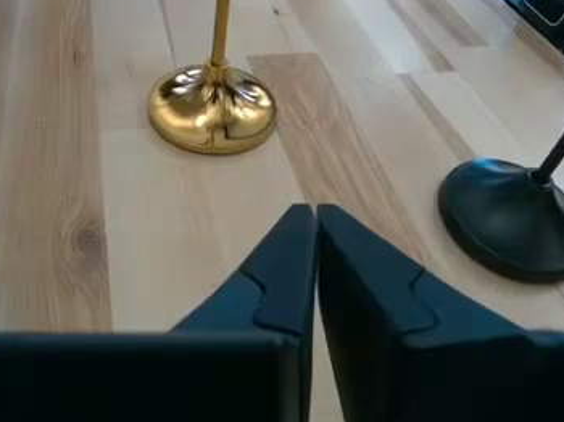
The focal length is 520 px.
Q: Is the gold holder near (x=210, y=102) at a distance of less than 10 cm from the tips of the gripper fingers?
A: No
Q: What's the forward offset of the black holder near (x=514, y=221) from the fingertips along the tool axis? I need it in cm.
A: It's 11.4 cm.
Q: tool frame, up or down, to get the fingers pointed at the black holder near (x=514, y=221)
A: Move the gripper down.
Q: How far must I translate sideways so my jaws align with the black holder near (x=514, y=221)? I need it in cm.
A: My estimate is 10.1 cm to the right.
